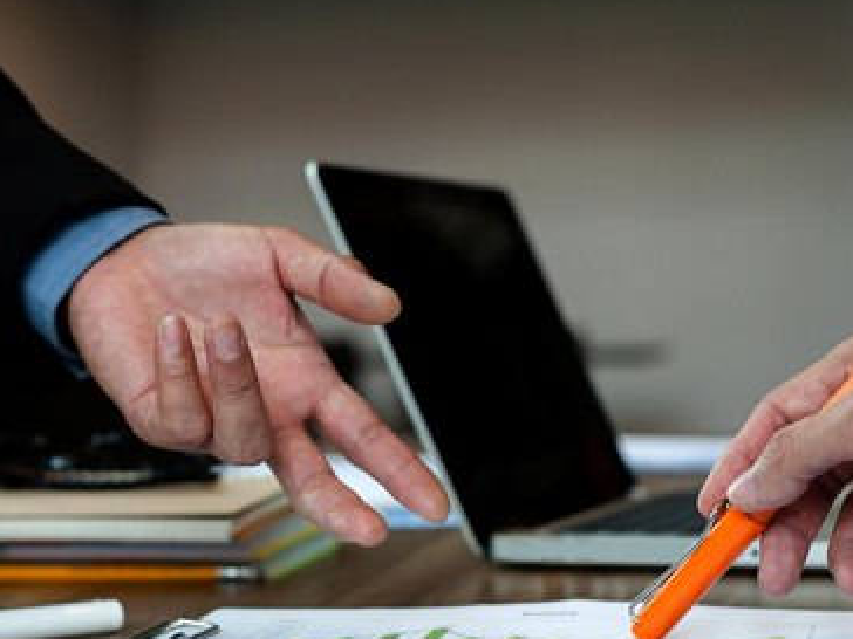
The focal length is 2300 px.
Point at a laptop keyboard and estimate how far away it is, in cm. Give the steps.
Position in the image: (652, 516)
Endpoints: (575, 525), (697, 511)
Size in the image = sqrt((697 - 575)**2 + (525 - 511)**2) = 123 px
Real size ~ 5.5 cm
Depth = focal length * real size / size in the image = 2300 * 5.5 / 123 = 102.8 cm
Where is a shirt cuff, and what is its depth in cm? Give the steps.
Position in the image: (71, 268)
Endpoints: (36, 328), (120, 207)
Size in the image = sqrt((120 - 36)**2 + (328 - 207)**2) = 147 px
Real size ~ 5.9 cm
Depth = focal length * real size / size in the image = 2300 * 5.9 / 147 = 92.3 cm
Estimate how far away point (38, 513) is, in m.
0.96
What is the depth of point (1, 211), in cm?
91.4
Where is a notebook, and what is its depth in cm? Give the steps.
Position in the image: (505, 378)
Endpoints: (326, 162), (640, 565)
Size in the image = sqrt((640 - 326)**2 + (565 - 162)**2) = 511 px
Real size ~ 23.2 cm
Depth = focal length * real size / size in the image = 2300 * 23.2 / 511 = 104.4 cm
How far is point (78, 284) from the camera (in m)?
0.92
